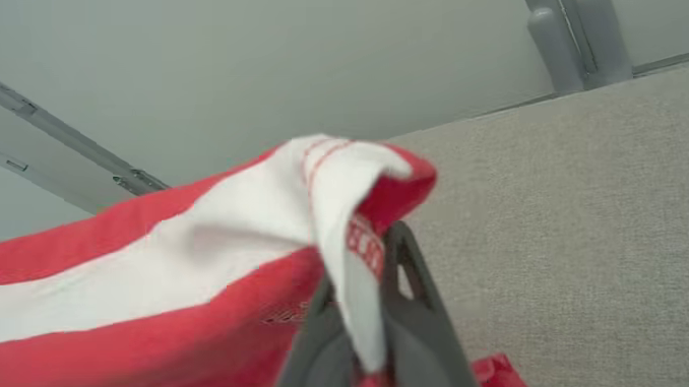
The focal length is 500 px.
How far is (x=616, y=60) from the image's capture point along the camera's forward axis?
22.50 inches

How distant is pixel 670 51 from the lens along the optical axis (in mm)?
557

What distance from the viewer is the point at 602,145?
0.345 meters

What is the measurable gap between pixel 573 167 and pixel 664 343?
135 millimetres

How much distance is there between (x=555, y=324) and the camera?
0.289 m

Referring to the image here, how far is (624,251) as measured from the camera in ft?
0.960

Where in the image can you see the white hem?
[336, 186]

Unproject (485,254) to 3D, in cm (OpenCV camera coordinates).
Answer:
(9.8, 4.3, 34.5)

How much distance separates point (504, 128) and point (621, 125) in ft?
0.298

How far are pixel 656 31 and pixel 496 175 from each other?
32.2 centimetres

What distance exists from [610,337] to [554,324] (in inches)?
1.20

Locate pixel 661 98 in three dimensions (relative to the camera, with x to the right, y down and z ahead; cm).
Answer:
(22.2, -6.7, 34.2)

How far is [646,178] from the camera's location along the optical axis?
31.1cm

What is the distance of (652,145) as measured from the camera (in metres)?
0.323

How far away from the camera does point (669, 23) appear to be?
0.529 m
